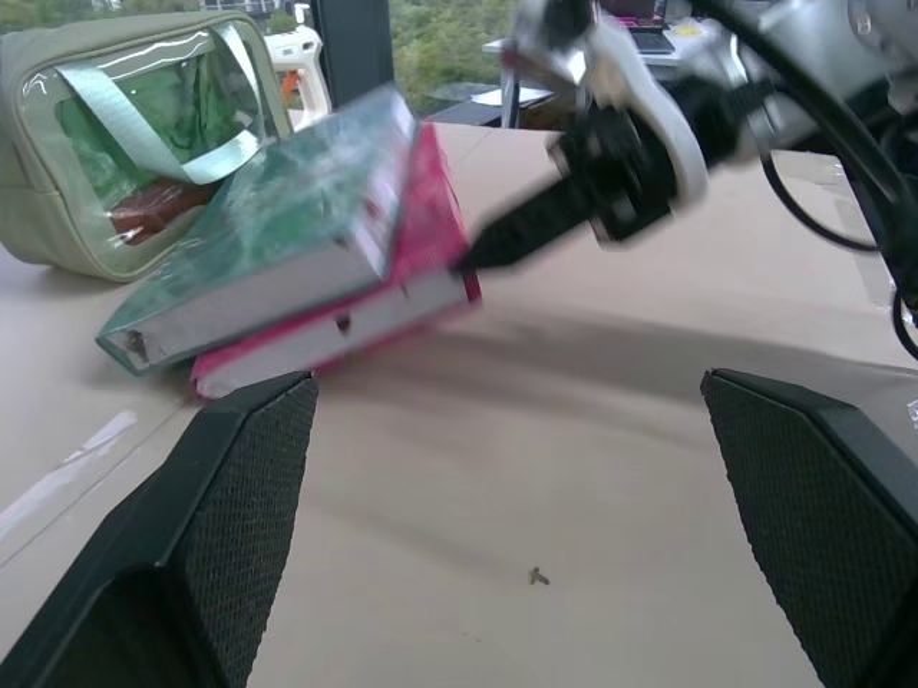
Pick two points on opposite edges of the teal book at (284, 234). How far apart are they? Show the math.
Actual size ~ 18.8 cm
Edge pixels: (102, 328), (408, 171)
Size in the image = sqrt((408 - 102)**2 + (328 - 171)**2) = 344 px
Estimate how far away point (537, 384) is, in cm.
29.7
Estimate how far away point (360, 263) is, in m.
0.26
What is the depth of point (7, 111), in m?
0.32
